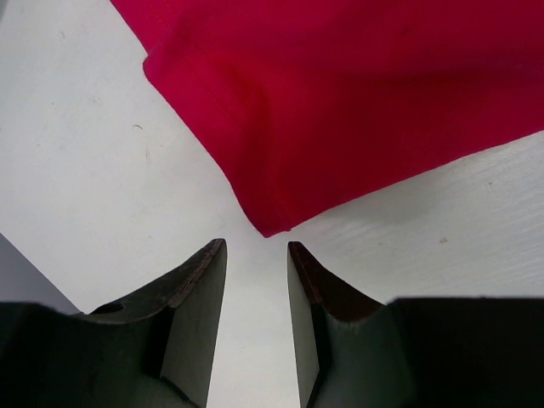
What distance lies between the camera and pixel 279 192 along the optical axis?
158 mm

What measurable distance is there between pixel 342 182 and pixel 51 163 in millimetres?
183

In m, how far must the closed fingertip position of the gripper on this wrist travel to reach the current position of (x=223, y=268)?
0.023

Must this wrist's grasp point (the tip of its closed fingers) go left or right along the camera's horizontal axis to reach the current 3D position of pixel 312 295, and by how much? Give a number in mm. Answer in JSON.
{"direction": "right", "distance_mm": 17}

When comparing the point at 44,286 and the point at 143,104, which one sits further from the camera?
the point at 44,286

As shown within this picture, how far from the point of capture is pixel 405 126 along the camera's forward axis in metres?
0.125

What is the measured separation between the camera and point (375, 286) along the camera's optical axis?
172 mm

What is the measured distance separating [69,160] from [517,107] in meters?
0.226

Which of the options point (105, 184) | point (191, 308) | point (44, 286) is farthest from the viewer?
point (44, 286)

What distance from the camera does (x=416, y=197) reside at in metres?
0.142

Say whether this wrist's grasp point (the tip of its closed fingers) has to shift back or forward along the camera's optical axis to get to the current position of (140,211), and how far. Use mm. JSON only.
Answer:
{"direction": "forward", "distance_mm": 53}

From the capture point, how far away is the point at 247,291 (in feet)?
0.676

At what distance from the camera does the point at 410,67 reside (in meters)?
0.114

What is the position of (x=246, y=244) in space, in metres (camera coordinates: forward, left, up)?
(0.187, 0.012, -0.020)

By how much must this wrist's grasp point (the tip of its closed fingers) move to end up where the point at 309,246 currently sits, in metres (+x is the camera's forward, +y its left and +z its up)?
(0.024, -0.027, -0.003)

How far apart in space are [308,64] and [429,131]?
0.052 metres

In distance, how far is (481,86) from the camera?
4.35 inches

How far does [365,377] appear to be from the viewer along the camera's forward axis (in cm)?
5.1

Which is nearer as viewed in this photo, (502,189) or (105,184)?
(502,189)

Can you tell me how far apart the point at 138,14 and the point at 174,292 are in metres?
0.122

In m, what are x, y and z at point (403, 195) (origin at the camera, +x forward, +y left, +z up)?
(0.143, -0.058, 0.006)

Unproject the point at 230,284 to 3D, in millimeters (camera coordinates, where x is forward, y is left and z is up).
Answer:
(209, 24, -47)

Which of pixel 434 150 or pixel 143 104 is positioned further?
pixel 143 104

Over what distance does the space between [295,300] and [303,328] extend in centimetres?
2.1

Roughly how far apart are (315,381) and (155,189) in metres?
0.144

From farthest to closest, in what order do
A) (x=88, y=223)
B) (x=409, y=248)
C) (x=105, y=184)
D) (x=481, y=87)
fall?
1. (x=88, y=223)
2. (x=105, y=184)
3. (x=409, y=248)
4. (x=481, y=87)

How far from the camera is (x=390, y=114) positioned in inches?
4.94
